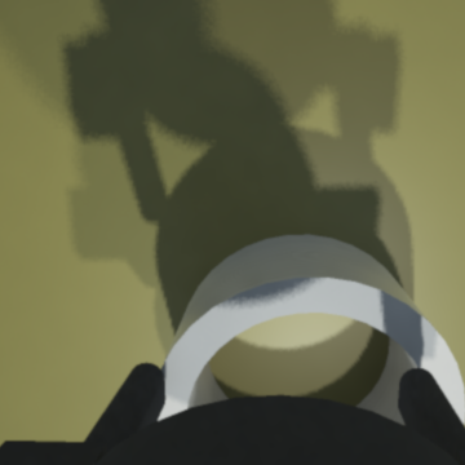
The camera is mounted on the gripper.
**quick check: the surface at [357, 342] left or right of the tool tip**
Pretty sure it's right.

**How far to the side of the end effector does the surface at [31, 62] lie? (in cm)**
Roughly 8.7 cm to the left.

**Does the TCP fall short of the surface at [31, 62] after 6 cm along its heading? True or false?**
False

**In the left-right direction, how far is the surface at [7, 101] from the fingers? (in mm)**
Estimate: 98 mm to the left.

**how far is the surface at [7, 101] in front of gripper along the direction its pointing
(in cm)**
Roughly 4.5 cm.

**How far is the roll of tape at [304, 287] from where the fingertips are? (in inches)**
Around 1.2 in to the roll of tape at [304, 287].

